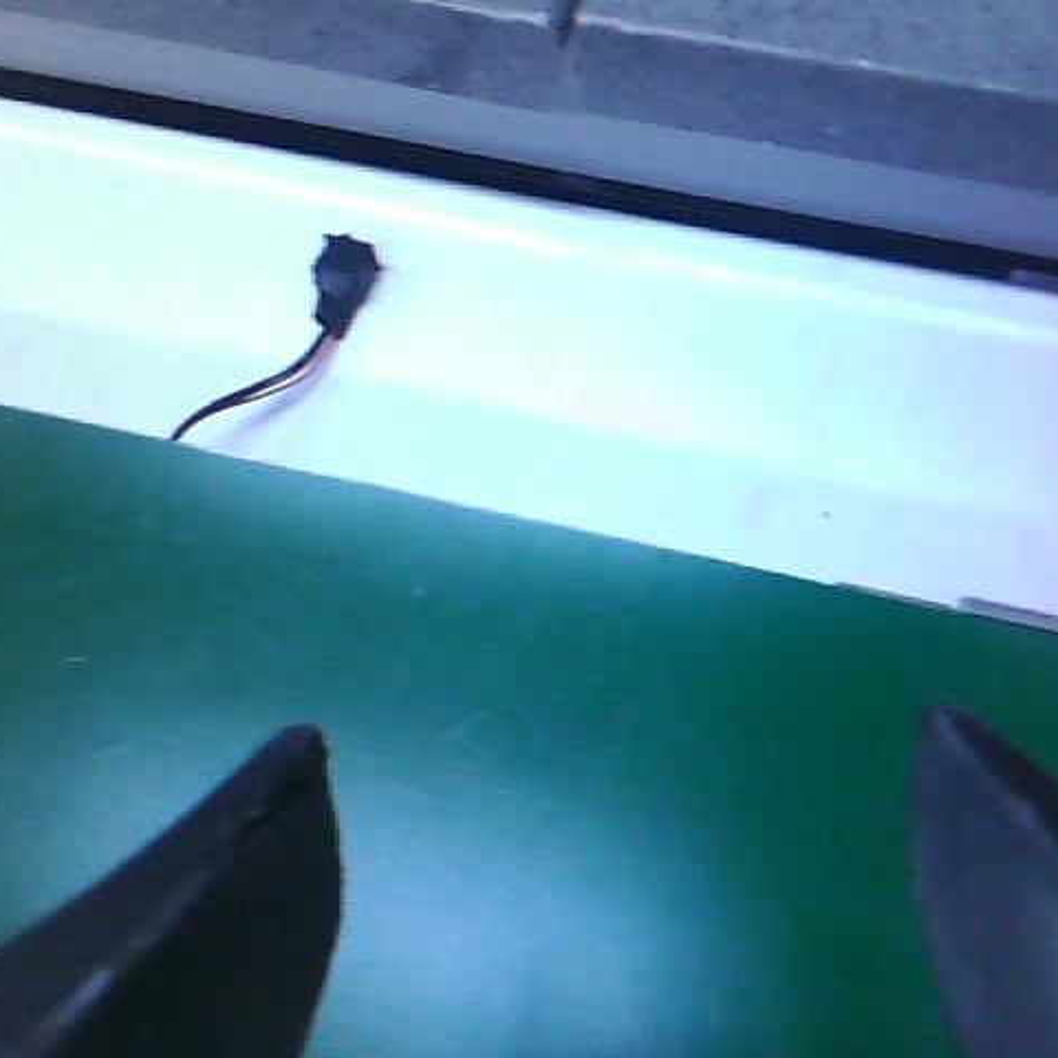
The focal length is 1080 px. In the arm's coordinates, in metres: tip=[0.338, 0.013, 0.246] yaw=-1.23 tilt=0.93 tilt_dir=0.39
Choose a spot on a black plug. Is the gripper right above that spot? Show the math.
Black plug: pixel (344, 270)
Where the gripper would land: (683, 1005)
Error right in the image ≈ -0.112 m
Error up in the image ≈ 0.259 m
Image right, in the arm's axes = (cos(yaw), sin(yaw)) = (cos(-1.23), sin(-1.23)) = (0.334, -0.942)
Image up, in the arm's axes = (-sin(yaw), cos(yaw)) = (0.942, 0.334)
Move = error right × image right + error up × image up = -0.112 × (0.334, -0.942) + 0.259 × (0.942, 0.334) = (0.207, 0.192) m
Goal = tip + move = (0.338, 0.013) + (0.207, 0.192) = (0.545, 0.205) m
Length of the move = √(0.207² + 0.192²) = 0.282 m
Lined up (within 0.02 m)? 0.282 ≥ 0.02, so no
